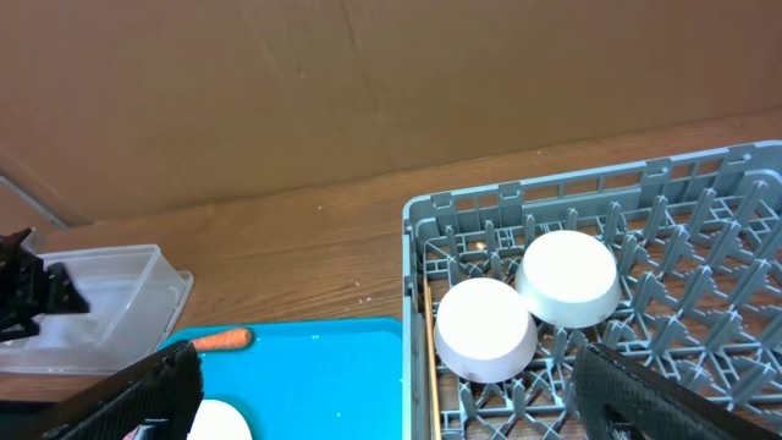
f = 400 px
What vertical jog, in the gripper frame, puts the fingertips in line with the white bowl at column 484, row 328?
down by 211 mm
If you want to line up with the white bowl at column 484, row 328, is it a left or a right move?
right
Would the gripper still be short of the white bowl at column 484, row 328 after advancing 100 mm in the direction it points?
yes
